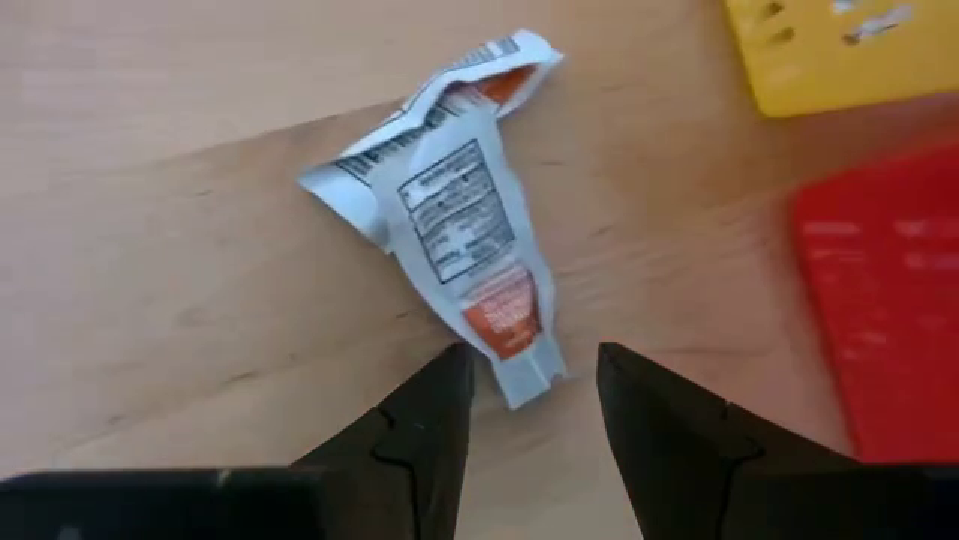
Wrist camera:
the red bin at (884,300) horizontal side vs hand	Right.
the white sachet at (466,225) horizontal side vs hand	Left.
